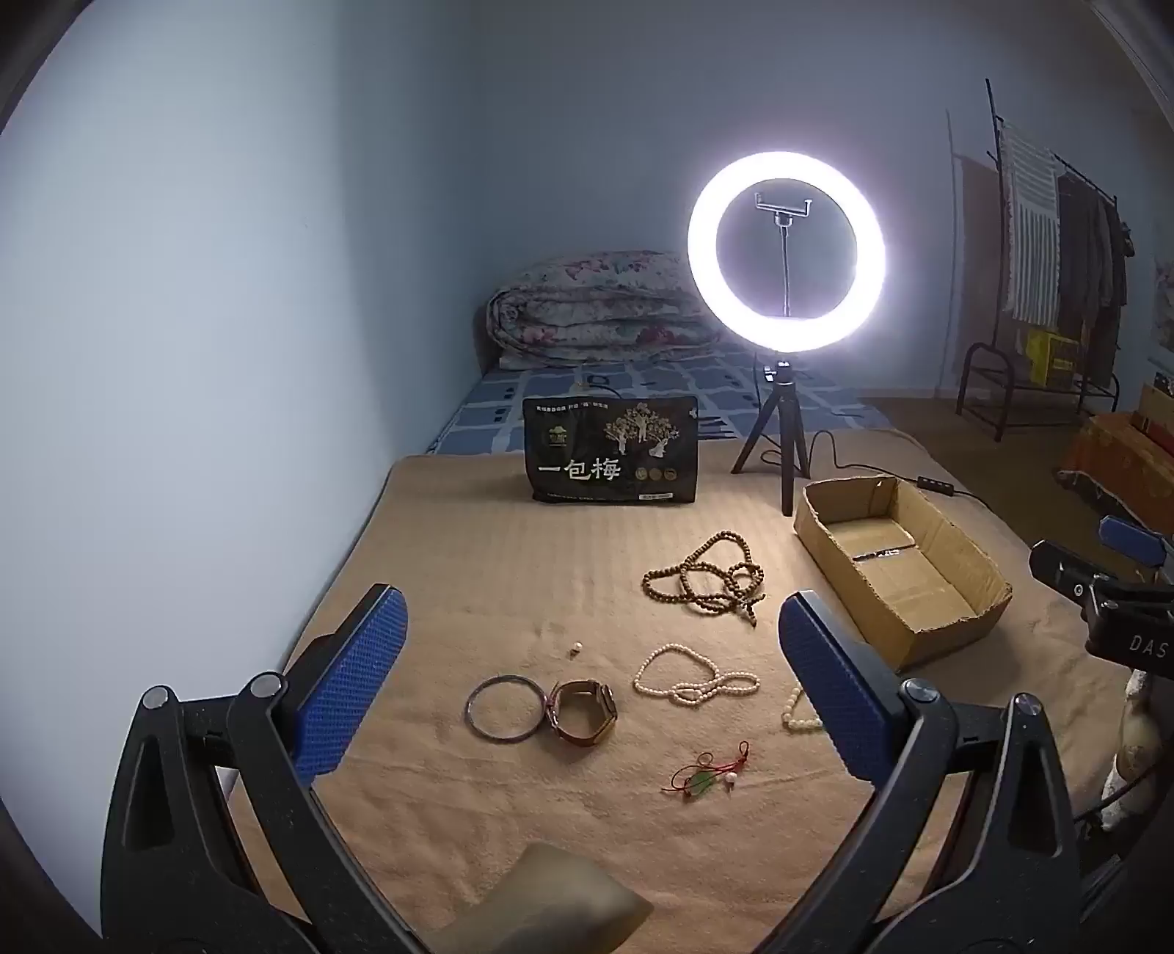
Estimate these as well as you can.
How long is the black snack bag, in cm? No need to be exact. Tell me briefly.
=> 24 cm.
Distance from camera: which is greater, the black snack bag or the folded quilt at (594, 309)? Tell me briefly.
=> The folded quilt is more distant.
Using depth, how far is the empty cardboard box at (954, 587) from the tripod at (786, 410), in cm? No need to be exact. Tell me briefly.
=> About 33 cm apart.
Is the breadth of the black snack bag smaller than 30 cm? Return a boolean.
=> True
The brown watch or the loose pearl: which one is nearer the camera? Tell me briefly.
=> The brown watch, I think.
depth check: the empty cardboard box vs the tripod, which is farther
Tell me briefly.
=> The tripod.
